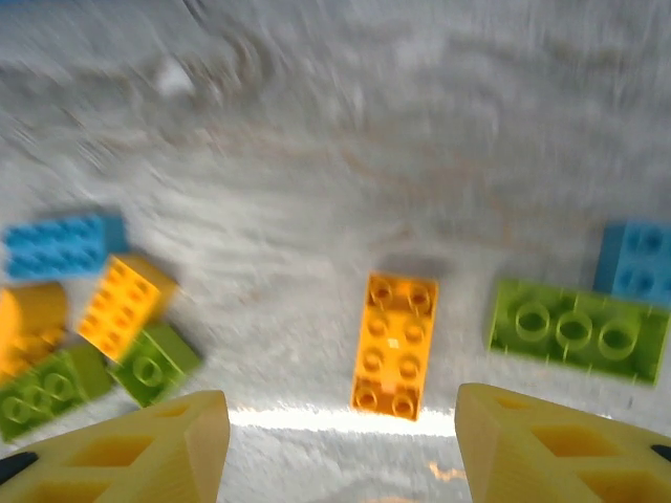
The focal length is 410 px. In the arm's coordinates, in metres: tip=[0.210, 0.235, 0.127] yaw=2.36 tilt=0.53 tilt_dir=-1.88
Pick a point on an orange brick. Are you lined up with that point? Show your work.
Orange brick: at (393, 344)
Where the gripper would land: (392, 336)
Error right in the picture ≈ 0.001 m
Error up in the picture ≈ -0.002 m
Picture right, in the arm's axes = (cos(yaw), sin(yaw)) = (cos(2.36), sin(2.36)) = (-0.710, 0.704)
Picture up, in the arm's axes = (-sin(yaw), cos(yaw)) = (-0.704, -0.710)
Move = error right × picture right + error up × picture up = 0.001 × (-0.710, 0.704) + (-0.002) × (-0.704, -0.710) = (0.001, 0.002) m
Target = tip + move = (0.210, 0.235) + (0.001, 0.002) = (0.211, 0.237) m
Distance to move = √(0.001² + 0.002²) = 0.002 m
Lined up (within 0.02 m)? 0.002 < 0.02, so yes
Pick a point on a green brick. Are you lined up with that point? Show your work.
Green brick: at (577, 330)
Where the gripper would land: (392, 336)
Error right in the picture ≈ 0.075 m
Error up in the picture ≈ 0.004 m
Picture right, in the arm's axes = (cos(yaw), sin(yaw)) = (cos(2.36), sin(2.36)) = (-0.710, 0.704)
Picture up, in the arm's axes = (-sin(yaw), cos(yaw)) = (-0.704, -0.710)
Move = error right × picture right + error up × picture up = 0.075 × (-0.710, 0.704) + 0.004 × (-0.704, -0.710) = (-0.056, 0.050) m
Target = tip + move = (0.210, 0.235) + (-0.056, 0.050) = (0.154, 0.285) m
Distance to move = √((-0.056)² + 0.050²) = 0.075 m
Lined up (within 0.02 m)? 0.075 ≥ 0.02, so no
